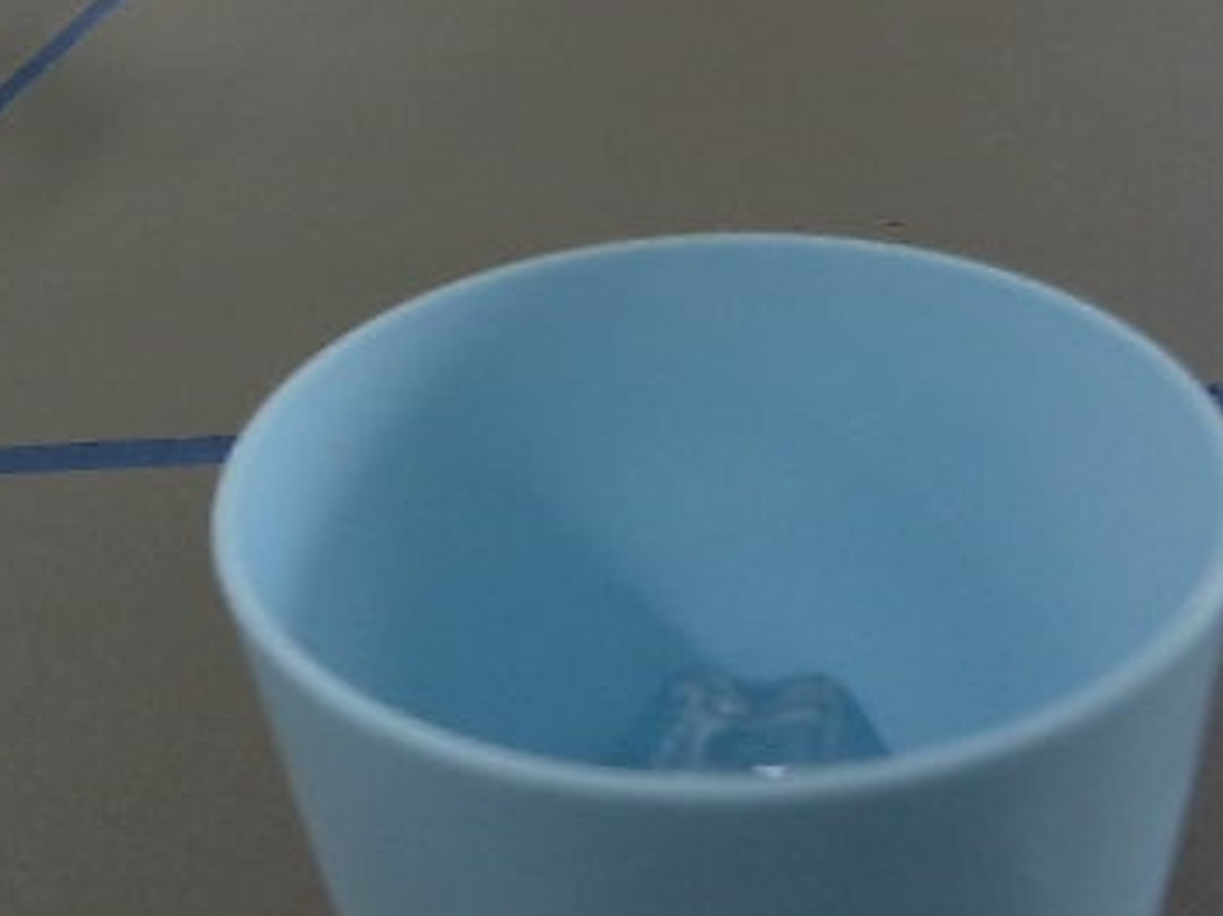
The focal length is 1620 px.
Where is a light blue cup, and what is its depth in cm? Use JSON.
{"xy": [590, 475], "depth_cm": 15.9}
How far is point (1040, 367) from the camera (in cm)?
14.1
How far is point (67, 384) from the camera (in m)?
0.331
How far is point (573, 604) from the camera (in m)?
0.162
